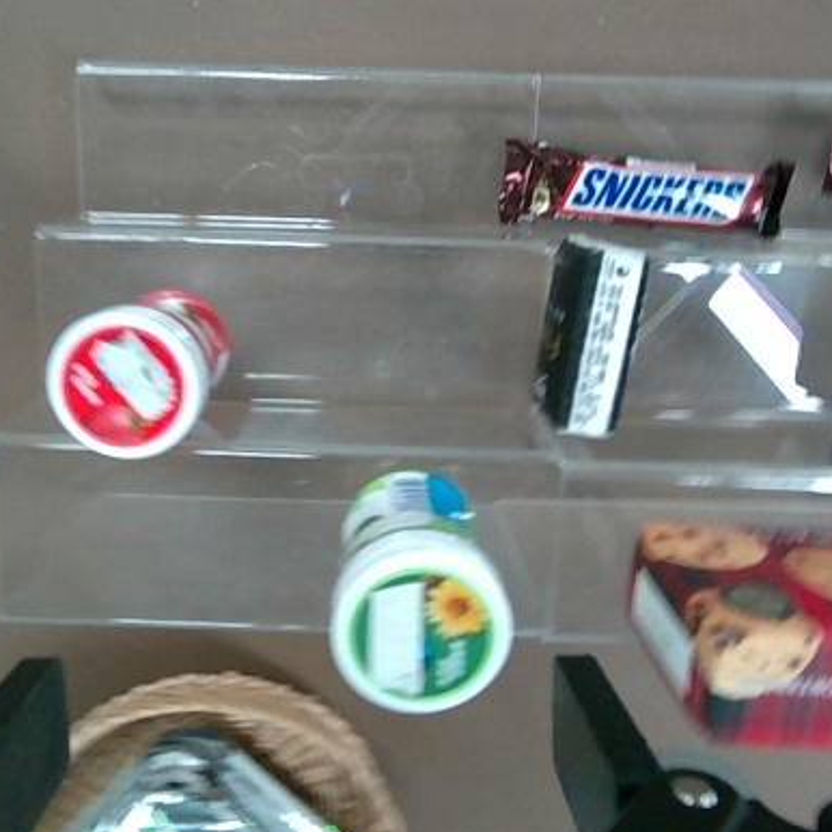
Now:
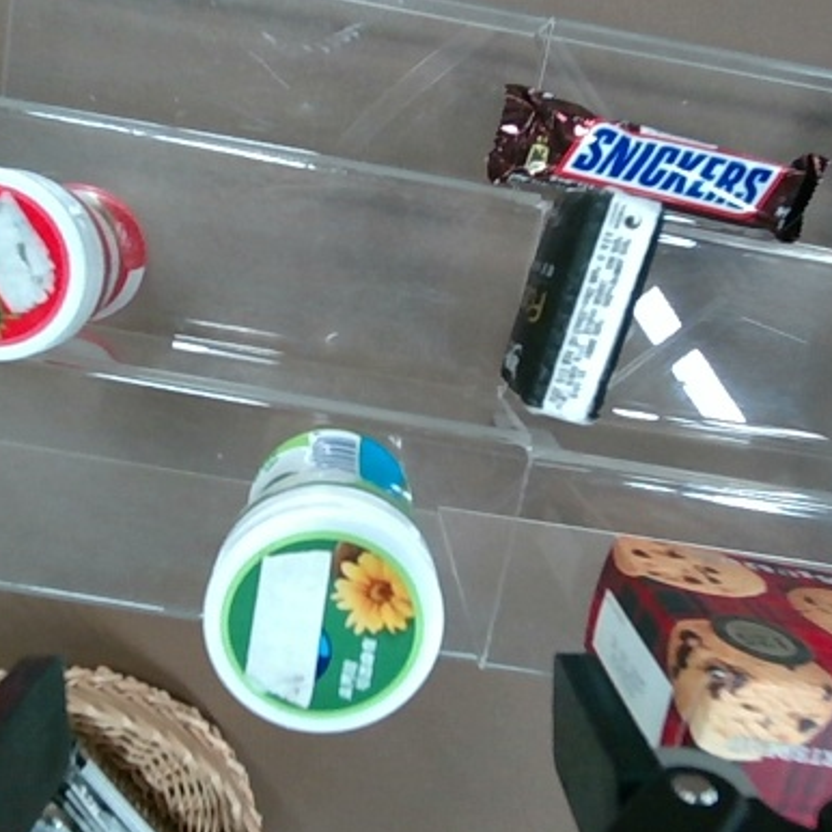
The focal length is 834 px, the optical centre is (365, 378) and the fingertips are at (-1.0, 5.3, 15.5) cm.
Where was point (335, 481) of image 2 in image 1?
[413, 525]
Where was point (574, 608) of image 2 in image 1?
[617, 583]
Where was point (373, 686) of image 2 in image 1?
[464, 673]
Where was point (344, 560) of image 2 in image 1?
[430, 588]
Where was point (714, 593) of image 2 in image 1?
[720, 568]
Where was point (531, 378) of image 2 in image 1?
[556, 405]
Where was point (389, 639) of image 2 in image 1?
[470, 639]
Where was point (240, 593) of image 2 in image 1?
[359, 621]
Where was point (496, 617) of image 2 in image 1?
[555, 601]
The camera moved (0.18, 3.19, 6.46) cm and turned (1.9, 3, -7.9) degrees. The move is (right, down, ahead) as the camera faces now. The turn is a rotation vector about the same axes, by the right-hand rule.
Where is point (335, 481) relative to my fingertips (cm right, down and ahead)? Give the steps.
Match in image 1: (413, 525)
Lens distortion: small
Corrected for the turn = (413, 525) rotated by (-1.9, -3, 7.9) degrees = (347, 556)
Disparity in y = 556 − 481 = 75 px
Pixels from centre = 556 − 378 = 178 px
Depth = (focal length × move down − pixels from centre × move ahead) / disparity = (834 × 3.19 − 178 × 6.46) / 75 = (2660.46 − 1149.88) / 75 = 1510.58 / 75 = 20.1 cm
Right of the camera = (x − centre x) × depth / focal length = (335 − 365) × 20.1 / 834 = -0.7 cm
Down from the camera = (y − centre y) × depth / focal length = (481 − 378) × 20.1 / 834 = 2.5 cm
From the fingertips = (right, down, depth) − fingertips = (-0.7, 2.5, 20.1) − (-1.0, 5.3, 15.5) = (0.3, -2.8, 4.6) cm
Between the fingers? no
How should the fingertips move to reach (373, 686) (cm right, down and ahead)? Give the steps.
Match in image 1: (464, 673)
Lens distortion: small, but the point shifts too little to triangulate reliably
Estimated depth ≈ 18.7 cm
Right of the camera = (x − centre x) × depth / focal length = (373 − 365) × 18.7 / 834 = 0.2 cm
Down from the camera = (y − centre y) × depth / focal length = (686 − 378) × 18.7 / 834 = 6.9 cm
From the fingertips = (right, down, depth) − fingertips = (0.2, 6.9, 18.7) − (-1.0, 5.3, 15.5) = (1.2, 1.6, 3.2) cm
Between the fingers? no
